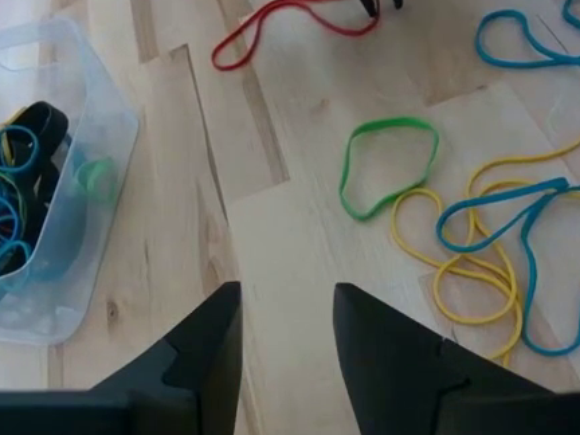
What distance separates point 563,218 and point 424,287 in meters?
0.072

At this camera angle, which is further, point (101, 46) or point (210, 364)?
point (101, 46)

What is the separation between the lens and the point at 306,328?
223 mm

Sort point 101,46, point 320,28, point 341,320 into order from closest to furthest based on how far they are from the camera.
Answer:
point 341,320, point 320,28, point 101,46

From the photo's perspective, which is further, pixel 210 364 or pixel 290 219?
pixel 290 219

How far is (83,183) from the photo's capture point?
0.268 meters

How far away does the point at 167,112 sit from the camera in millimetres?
312

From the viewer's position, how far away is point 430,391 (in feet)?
0.204

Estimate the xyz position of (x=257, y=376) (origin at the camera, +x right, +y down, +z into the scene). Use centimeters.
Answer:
(-1.7, 8.1, 21.8)

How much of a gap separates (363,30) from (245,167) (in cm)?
12.3

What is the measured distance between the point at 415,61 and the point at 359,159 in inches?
2.96

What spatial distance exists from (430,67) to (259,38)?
0.407 feet

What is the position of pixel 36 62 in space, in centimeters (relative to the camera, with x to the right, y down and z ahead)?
(-23.5, -14.4, 38.4)

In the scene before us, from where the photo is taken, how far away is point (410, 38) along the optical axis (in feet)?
0.932

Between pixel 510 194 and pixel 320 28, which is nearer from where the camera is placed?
pixel 510 194

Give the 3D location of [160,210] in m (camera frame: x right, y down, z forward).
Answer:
(-0.085, -0.005, 0.278)

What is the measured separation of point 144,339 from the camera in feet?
0.793

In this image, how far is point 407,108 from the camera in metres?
0.263

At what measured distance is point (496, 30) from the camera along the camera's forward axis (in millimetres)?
270

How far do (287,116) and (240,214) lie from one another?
7.3 centimetres

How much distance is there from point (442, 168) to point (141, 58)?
0.250 meters

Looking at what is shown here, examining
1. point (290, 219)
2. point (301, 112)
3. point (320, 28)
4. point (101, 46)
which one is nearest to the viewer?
point (290, 219)

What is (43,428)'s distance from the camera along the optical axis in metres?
0.033
